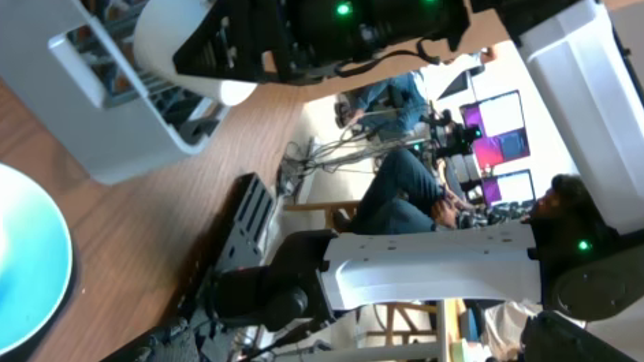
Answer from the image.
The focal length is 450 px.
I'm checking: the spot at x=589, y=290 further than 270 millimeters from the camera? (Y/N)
Y
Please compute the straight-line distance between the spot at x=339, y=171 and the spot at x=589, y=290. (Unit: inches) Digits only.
101.5
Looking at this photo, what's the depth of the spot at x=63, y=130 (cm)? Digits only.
39.0
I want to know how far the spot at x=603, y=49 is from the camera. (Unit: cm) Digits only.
26.6
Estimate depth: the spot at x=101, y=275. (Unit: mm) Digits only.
407
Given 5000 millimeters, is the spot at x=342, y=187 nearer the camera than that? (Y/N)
Y
